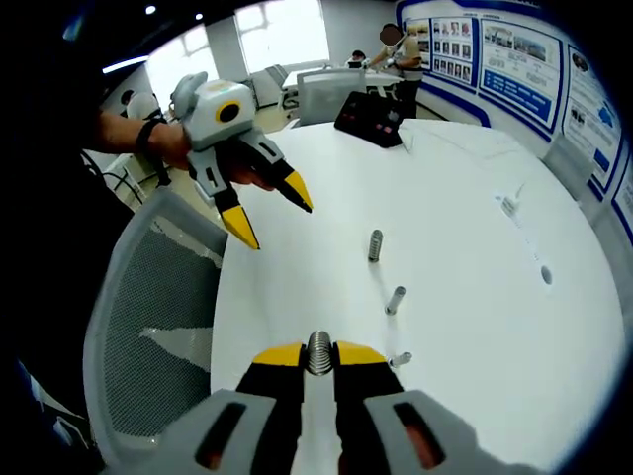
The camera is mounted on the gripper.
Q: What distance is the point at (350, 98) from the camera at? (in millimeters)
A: 534 mm
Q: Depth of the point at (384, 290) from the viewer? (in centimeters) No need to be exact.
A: 26 cm
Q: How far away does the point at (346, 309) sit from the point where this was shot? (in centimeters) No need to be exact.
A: 25 cm
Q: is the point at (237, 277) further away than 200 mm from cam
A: yes
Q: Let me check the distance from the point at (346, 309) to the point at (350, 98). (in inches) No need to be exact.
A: 24 in
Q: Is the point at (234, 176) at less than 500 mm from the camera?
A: yes
